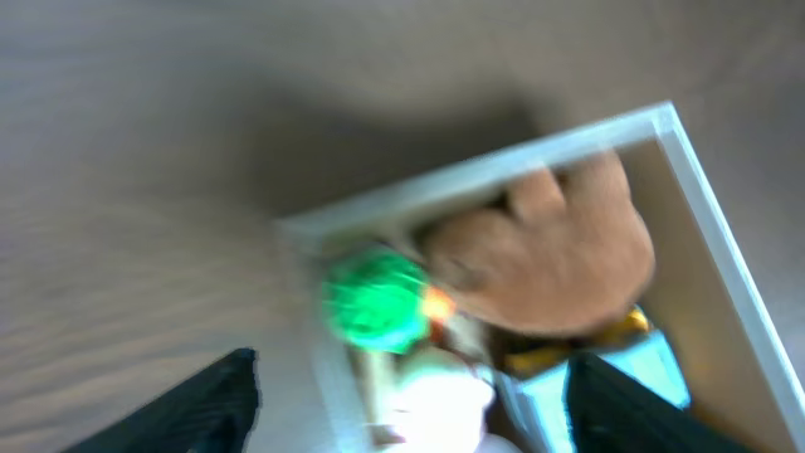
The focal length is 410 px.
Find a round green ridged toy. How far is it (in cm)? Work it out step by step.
Pixel: (375, 285)
Edge pixels: (376, 248), (376, 349)
Apparent size = 349 - 248 = 101 px
Physical size: about 5.3 cm
Depth = focal length * physical size / apparent size = 410 * 5.3 / 101 = 21.5 cm
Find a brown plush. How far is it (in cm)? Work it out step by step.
Pixel: (541, 263)
Edge pixels: (453, 294), (641, 220)
Apparent size = sqrt((641 - 453)^2 + (294 - 220)^2) = 202 px
Physical size: about 10.4 cm
Depth = focal length * physical size / apparent size = 410 * 10.4 / 202 = 21.1 cm
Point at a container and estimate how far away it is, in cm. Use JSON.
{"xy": [702, 303], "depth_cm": 21.2}
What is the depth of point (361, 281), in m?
0.200
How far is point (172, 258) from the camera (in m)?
0.250
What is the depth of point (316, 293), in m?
0.258
